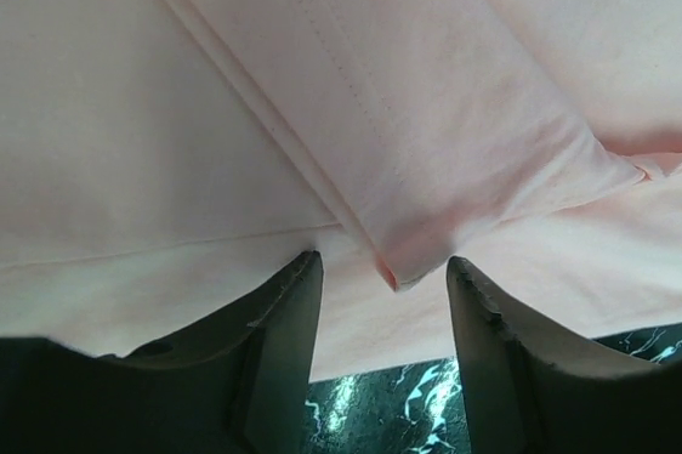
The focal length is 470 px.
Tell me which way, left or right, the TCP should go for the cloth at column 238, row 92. Left
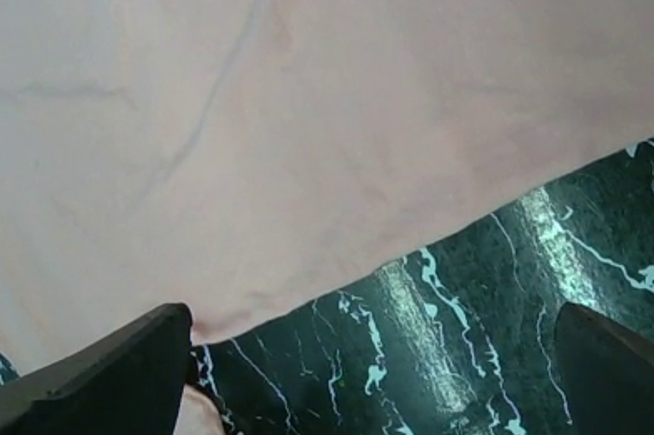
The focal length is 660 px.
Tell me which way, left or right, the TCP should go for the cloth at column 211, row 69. Left
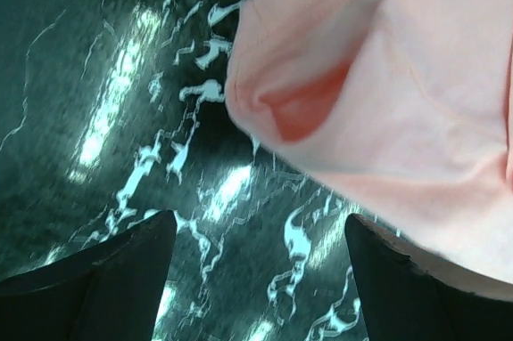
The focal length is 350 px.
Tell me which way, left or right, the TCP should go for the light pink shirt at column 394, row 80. Right
